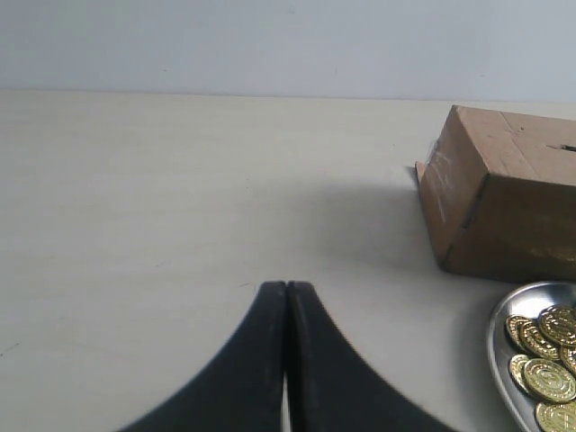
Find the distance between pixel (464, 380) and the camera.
31 cm
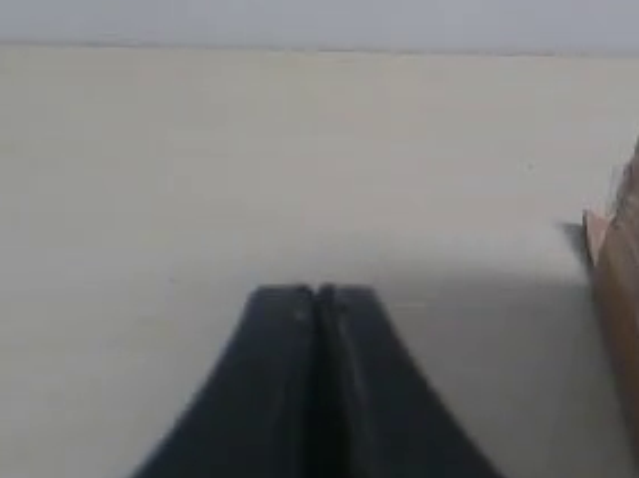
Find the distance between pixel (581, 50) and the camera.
76 cm
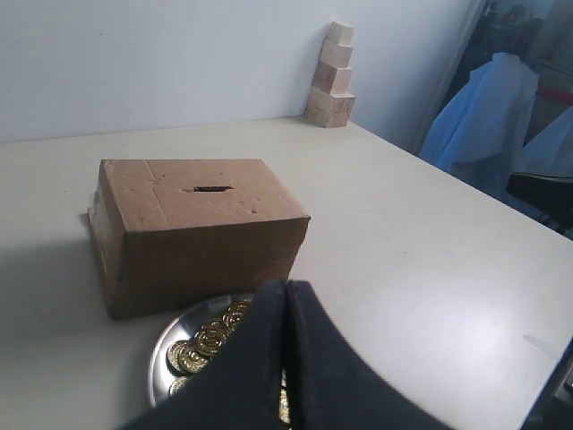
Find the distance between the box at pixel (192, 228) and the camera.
40 cm
